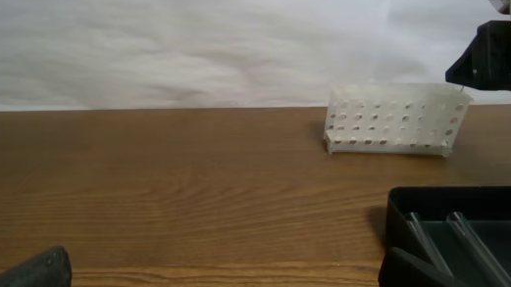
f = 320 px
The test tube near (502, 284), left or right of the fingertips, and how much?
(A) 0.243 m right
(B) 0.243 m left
(A) 0.243 m right
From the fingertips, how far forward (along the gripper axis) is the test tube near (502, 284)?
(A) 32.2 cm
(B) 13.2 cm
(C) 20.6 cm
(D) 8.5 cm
(B) 13.2 cm
